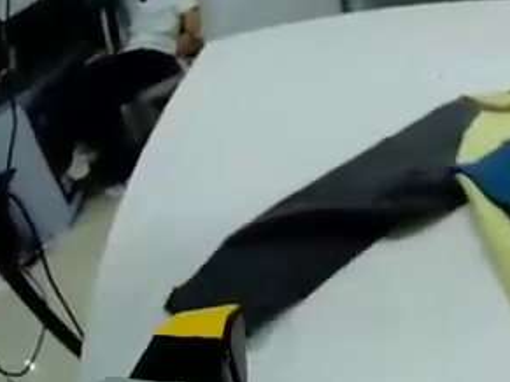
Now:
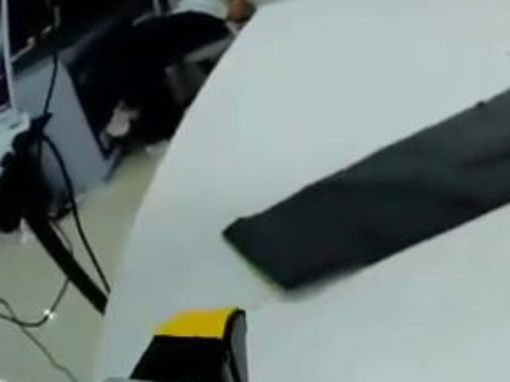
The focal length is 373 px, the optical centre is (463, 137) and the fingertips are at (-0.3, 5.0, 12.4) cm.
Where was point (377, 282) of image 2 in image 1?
[305, 326]
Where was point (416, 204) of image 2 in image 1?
[334, 242]
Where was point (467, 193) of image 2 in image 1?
[377, 230]
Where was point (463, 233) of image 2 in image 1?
[370, 273]
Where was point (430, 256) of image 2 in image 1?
[344, 298]
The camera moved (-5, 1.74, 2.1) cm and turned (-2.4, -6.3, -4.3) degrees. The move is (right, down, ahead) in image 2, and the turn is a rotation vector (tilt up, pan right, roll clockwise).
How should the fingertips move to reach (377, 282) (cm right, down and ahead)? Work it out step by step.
Same point in image 1: (305, 326)
Lens distortion: too large to triangulate
Estimated depth ~ 22.9 cm
Right of the camera ~ -5.7 cm
Down from the camera ~ 9.6 cm
Offset = (right, down, depth) - fingertips = (-5.7, 9.6, 22.9) - (-0.3, 5.0, 12.4) = (-5.4, 4.6, 10.5) cm
Is that point where the fingertips would close? no
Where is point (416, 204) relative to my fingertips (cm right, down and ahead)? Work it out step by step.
Same point in image 1: (334, 242)
Lens distortion: too large to triangulate
Estimated depth ~ 28.9 cm
Right of the camera = (x - centre x) * depth / focal length = (416 - 463) * 28.9 / 373 = -3.6 cm
Down from the camera = (y - centre y) * depth / focal length = (204 - 137) * 28.9 / 373 = 5.2 cm
Offset = (right, down, depth) - fingertips = (-3.6, 5.2, 28.9) - (-0.3, 5.0, 12.4) = (-3.3, 0.2, 16.5) cm
Is that point where the fingertips would close? no
